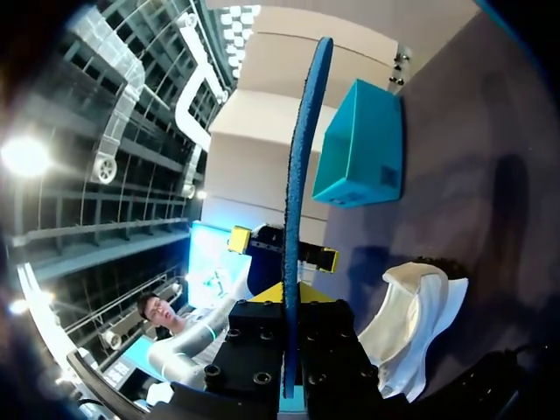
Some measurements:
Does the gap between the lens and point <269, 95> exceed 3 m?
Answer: no
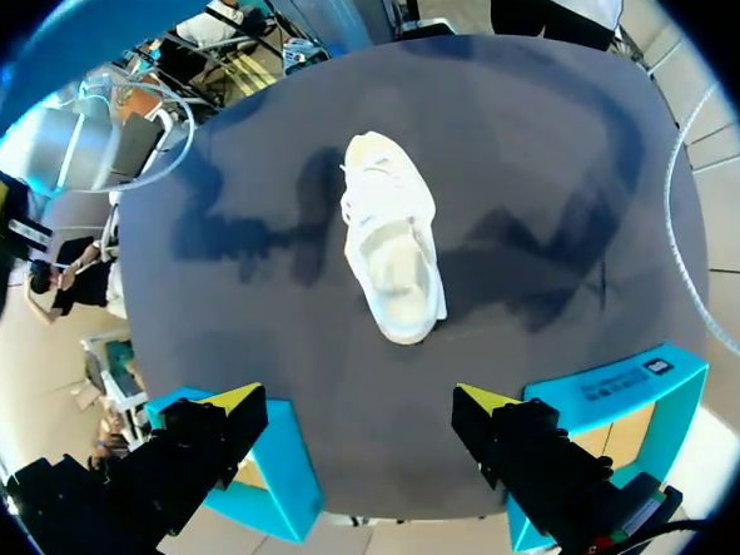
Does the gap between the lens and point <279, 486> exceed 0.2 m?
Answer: yes
